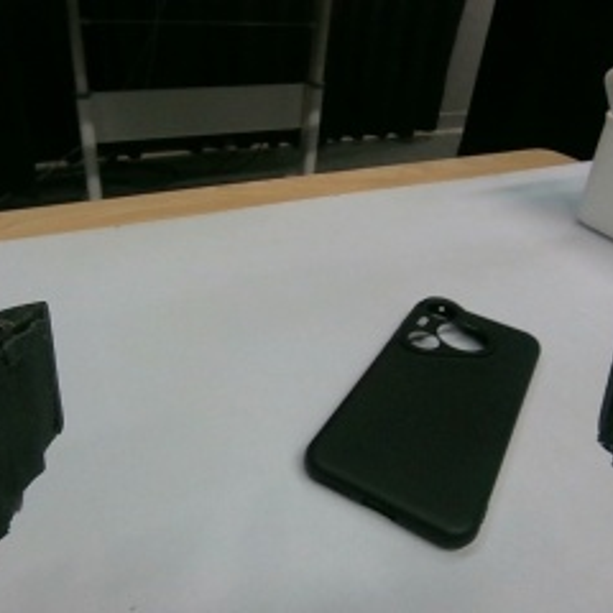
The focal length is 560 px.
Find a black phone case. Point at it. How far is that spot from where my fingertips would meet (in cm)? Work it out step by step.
Where the fingertips would meet: at (325, 344), depth: about 11.4 cm
Black phone case: at (407, 448), depth: about 25.0 cm
Forward = object depth - fingertip depth = 25.0 - 11.4 = 13.6 cm
Right of the fingertips: about 4.8 cm
Down from the fingertips: about 5.6 cm
Total distance = sqrt(forward^2 + right^2 + down^2) = sqrt(13.6^2 + 4.8^2 + 5.6^2) = 15.5 cm
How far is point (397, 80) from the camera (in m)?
2.559
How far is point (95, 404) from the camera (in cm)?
27.2
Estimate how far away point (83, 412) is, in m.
0.267
